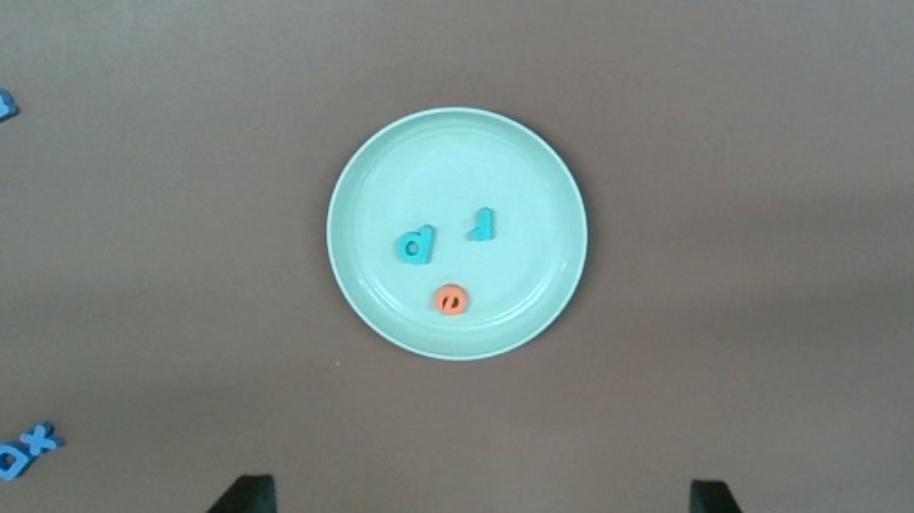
[request] Give me the width of the blue plate, please. I need it in m.
[reply] 0.199
[request] the depth at the blue plate? I need it in m.
[reply] 0.557
